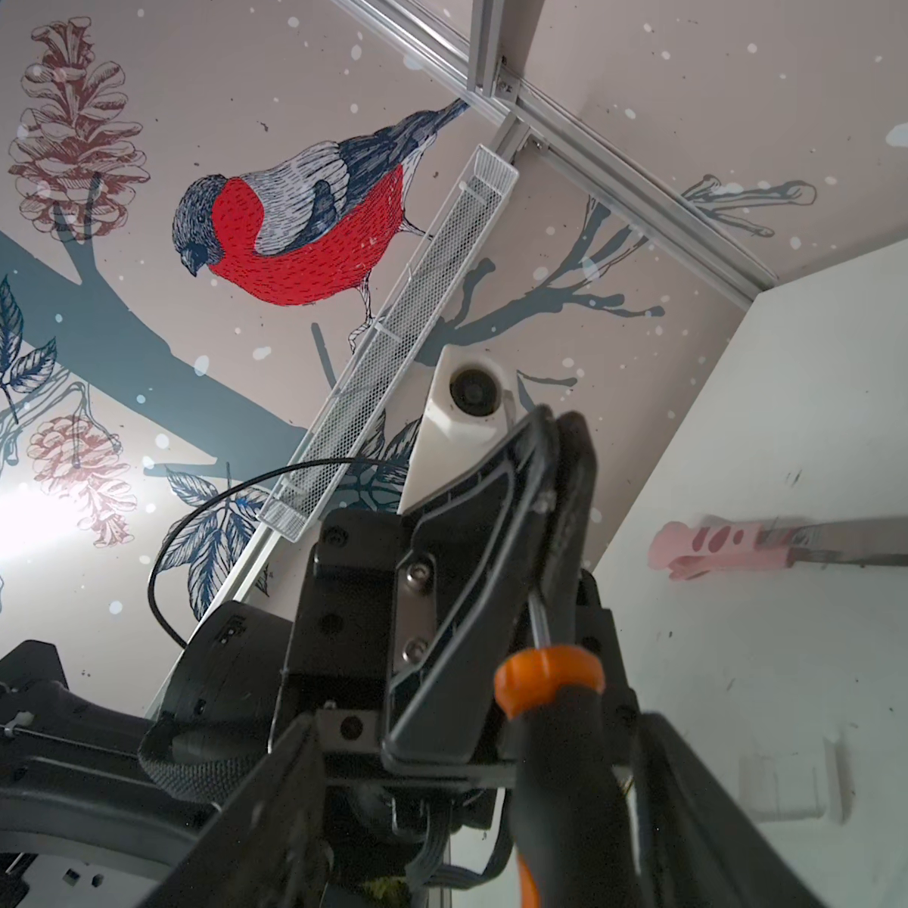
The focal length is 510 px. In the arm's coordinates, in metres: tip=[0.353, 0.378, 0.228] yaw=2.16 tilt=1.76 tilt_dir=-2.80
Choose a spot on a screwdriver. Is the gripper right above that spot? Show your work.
Screwdriver: at (550, 754)
Where the gripper would land: below the picture
Offset right in the picture ~ 0.014 m
Offset up in the picture ~ -0.015 m, ignoring height (the point only appears above the landing spot because of the viewpoint)
Picture right, in the arm's axes = (cos(yaw), sin(yaw)) = (cos(2.16), sin(2.16)) = (-0.556, 0.831)
Picture up, in the arm's axes = (-sin(yaw), cos(yaw)) = (-0.831, -0.556)
Move = offset right * picture right + offset up * picture up = 0.014 * (-0.556, 0.831) + (-0.015) * (-0.831, -0.556) = (0.005, 0.020) m
New position = tip + move = (0.353, 0.378) + (0.005, 0.020) = (0.358, 0.398) m
Distance to move = sqrt(0.005**2 + 0.020**2) = 0.021 m
Lined up (within 0.02 m)? 0.021 >= 0.02, so no
